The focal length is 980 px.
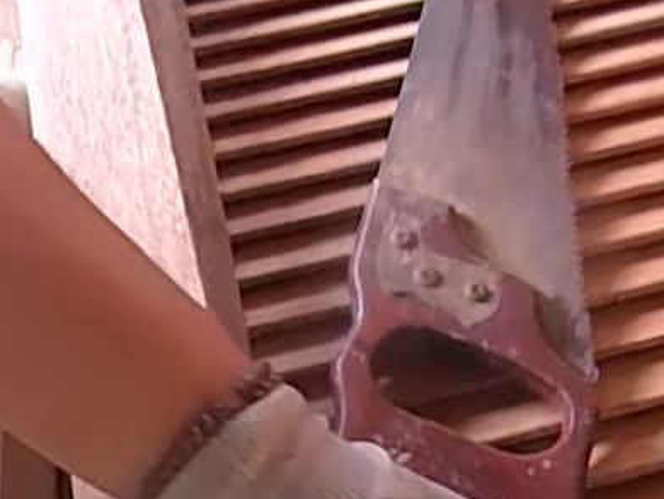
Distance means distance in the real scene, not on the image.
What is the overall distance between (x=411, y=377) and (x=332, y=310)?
48mm

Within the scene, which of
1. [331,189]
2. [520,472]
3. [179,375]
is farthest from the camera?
[331,189]

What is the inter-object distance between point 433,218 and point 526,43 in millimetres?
131

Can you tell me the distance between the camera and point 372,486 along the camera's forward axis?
29.0 centimetres

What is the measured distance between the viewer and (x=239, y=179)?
1.619 feet

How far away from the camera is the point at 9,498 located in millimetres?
527

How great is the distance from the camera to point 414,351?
0.433 m

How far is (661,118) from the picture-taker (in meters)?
0.488

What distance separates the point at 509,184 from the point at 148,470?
0.229 metres

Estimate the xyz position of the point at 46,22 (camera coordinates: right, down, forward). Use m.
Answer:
(-0.146, -0.116, 0.501)

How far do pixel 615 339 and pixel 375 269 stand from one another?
109mm

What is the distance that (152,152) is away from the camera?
0.445m

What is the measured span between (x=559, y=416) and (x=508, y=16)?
0.753ft

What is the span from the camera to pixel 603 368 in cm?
42.2

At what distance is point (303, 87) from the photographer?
523 millimetres

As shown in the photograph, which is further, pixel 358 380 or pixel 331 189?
pixel 331 189

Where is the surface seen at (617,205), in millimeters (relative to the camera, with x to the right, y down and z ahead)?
(136, -21, 466)

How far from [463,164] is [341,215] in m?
0.065

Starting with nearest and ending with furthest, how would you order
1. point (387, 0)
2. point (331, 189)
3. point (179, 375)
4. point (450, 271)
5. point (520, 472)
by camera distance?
point (179, 375), point (520, 472), point (450, 271), point (331, 189), point (387, 0)

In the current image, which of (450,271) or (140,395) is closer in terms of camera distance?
(140,395)

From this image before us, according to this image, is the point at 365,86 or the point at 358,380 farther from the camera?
the point at 365,86

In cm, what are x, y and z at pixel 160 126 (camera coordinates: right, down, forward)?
(-8.0, -5.7, 45.6)

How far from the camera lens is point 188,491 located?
28.8cm
